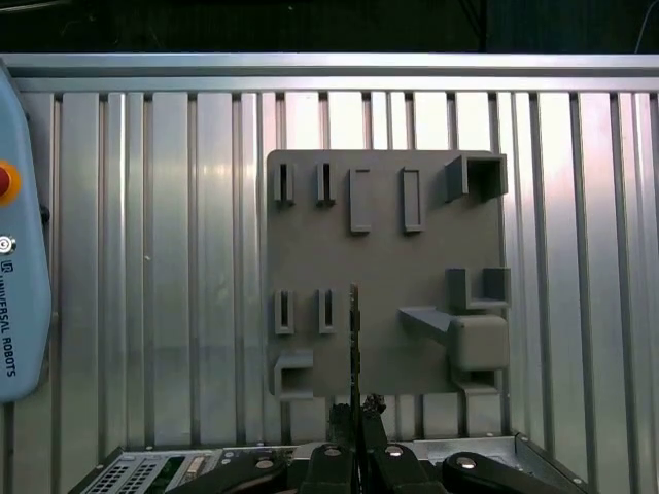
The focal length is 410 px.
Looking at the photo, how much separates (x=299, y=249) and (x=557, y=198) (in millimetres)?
244

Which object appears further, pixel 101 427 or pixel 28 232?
pixel 101 427

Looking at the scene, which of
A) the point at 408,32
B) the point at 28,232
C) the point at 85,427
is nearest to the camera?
the point at 28,232

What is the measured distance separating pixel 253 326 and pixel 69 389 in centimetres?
16.8

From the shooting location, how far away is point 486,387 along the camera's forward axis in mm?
326

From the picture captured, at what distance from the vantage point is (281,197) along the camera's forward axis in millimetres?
342

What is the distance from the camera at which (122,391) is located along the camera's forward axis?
0.351 meters

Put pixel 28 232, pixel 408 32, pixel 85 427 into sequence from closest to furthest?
pixel 28 232 < pixel 85 427 < pixel 408 32

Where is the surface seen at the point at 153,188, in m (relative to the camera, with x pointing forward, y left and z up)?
(0.359, 0.154, 0.056)

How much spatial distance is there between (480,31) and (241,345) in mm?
1122

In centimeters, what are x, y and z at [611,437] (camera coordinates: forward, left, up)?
(36.9, -25.9, -17.0)

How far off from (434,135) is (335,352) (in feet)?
0.707

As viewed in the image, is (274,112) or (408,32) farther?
(408,32)

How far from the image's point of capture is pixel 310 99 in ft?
1.215

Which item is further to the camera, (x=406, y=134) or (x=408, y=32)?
(x=408, y=32)

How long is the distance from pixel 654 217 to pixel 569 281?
104 millimetres

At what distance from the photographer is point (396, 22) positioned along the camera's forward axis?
3.964ft

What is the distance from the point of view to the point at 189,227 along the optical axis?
359 millimetres

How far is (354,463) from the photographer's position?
0.361 ft

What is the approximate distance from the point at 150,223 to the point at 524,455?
375mm

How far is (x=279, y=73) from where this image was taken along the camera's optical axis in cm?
37.3

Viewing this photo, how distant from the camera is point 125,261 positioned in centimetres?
35.5

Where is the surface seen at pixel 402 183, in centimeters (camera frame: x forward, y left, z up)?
(36.3, -6.6, 6.1)
